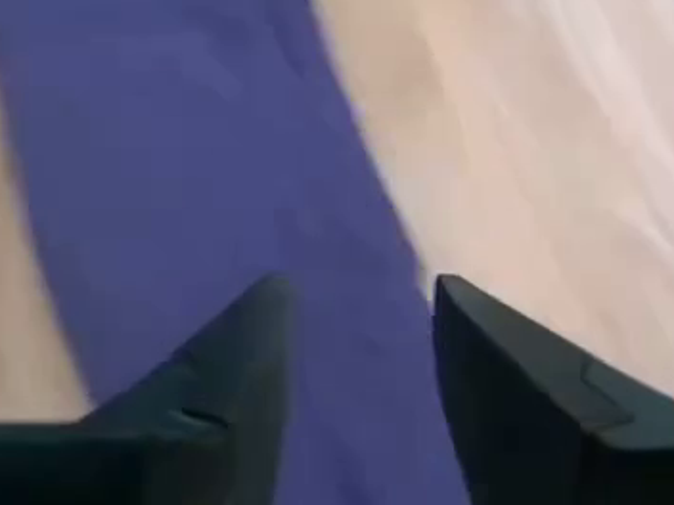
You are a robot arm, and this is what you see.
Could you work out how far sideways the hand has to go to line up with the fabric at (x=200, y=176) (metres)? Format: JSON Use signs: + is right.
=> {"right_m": -0.047}
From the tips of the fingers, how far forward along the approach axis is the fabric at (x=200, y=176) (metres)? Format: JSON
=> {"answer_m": 0.103}
